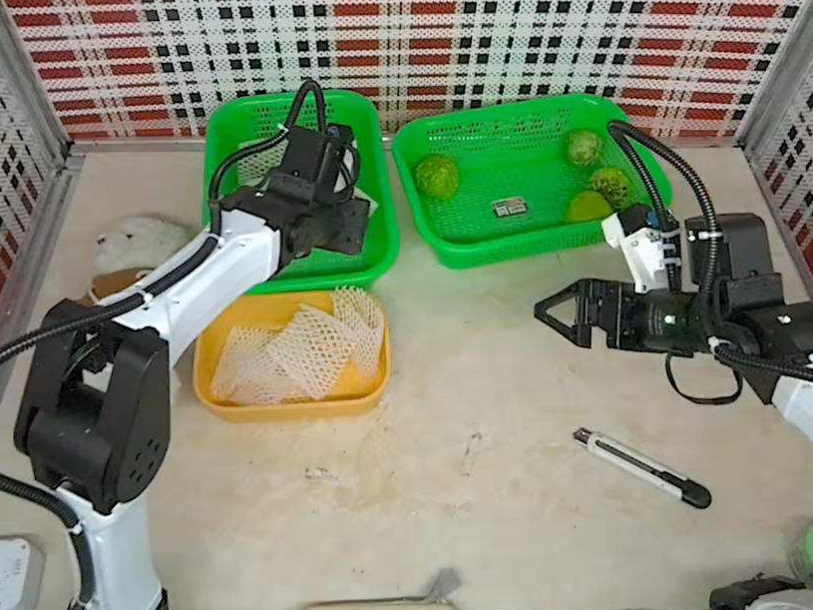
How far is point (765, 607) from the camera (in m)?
0.63
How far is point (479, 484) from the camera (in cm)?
87.2
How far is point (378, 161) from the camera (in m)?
1.09
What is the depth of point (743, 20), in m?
1.10
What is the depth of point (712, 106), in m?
1.23
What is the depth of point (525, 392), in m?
0.95
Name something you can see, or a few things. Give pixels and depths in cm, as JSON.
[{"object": "black pen tool", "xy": [664, 476], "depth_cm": 86.8}]
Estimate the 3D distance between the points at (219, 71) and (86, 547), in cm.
78.5
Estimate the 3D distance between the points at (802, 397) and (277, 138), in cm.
50.7
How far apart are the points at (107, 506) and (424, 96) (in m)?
0.88
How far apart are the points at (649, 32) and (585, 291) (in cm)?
59.9
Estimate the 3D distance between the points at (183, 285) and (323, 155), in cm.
23.1
